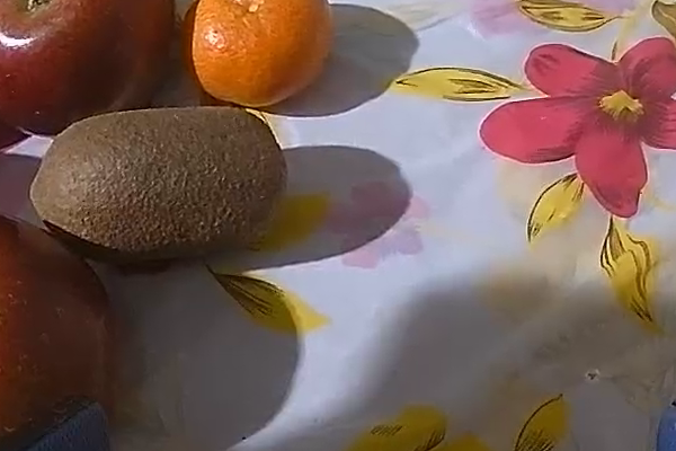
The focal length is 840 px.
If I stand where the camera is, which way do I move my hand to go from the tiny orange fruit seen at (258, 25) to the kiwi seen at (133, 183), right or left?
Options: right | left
left
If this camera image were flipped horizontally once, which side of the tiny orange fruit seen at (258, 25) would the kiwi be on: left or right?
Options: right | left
right
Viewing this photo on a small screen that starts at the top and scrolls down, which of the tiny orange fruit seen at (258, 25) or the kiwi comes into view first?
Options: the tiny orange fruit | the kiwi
the tiny orange fruit
